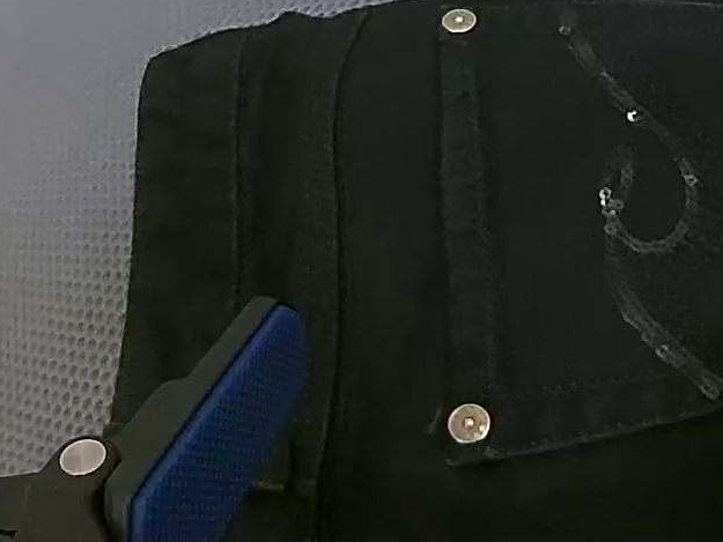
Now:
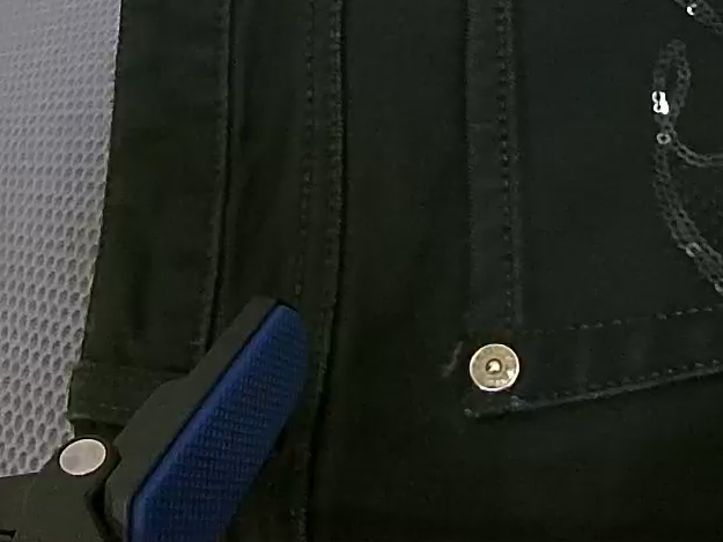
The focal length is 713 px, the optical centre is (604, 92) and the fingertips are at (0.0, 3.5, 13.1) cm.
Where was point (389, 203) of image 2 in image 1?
[380, 290]
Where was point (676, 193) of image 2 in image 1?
[623, 276]
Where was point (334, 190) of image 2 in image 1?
[333, 279]
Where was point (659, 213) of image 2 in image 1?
[610, 294]
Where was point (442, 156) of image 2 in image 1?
[424, 250]
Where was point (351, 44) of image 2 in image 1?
[342, 154]
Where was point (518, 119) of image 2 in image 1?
[487, 218]
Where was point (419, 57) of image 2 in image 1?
[401, 164]
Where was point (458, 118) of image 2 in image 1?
[436, 217]
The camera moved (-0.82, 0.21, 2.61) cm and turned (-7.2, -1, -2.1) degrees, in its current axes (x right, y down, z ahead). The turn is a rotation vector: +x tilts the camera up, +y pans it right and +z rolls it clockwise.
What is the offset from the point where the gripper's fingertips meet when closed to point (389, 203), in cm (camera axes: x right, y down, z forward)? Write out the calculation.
Same point in image 1: (380, 290)
Lens distortion: too large to triangulate
Depth ≈ 13.9 cm
Right of the camera ≈ -4.4 cm
Down from the camera ≈ 2.3 cm
Offset = (right, down, depth) - fingertips = (-4.4, 2.3, 13.9) - (0.0, 3.5, 13.1) = (-4.4, -1.2, 0.8) cm
Between the fingers? maybe
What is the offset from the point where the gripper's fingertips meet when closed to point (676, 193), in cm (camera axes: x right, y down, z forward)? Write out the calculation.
Same point in image 1: (623, 276)
Lens distortion: small
With the camera's turn undone = (623, 276) rotated by (7.2, 1, 2.1) degrees = (630, 184)
Parallax in x = 630 - 676 = -46 px
Pixels from centre = 630 - 604 = 26 px
Depth = (focal length · move right - pixels from centre · move ahead) / parallax = (713 · (-0.82) - 26 · 2.61) / (-46) = (-584.66 - 67.86) / (-46) = -652.52 / (-46) = 14.2 cm
Right of the camera = (x - centre x) · depth / focal length = (676 - 604) · 14.2 / 713 = 1.4 cm
Down from the camera = (y - centre y) · depth / focal length = (193 - 92) · 14.2 / 713 = 2.0 cm
Offset = (right, down, depth) - fingertips = (1.4, 2.0, 14.2) - (0.0, 3.5, 13.1) = (1.4, -1.5, 1.1) cm
Between the fingers? maybe
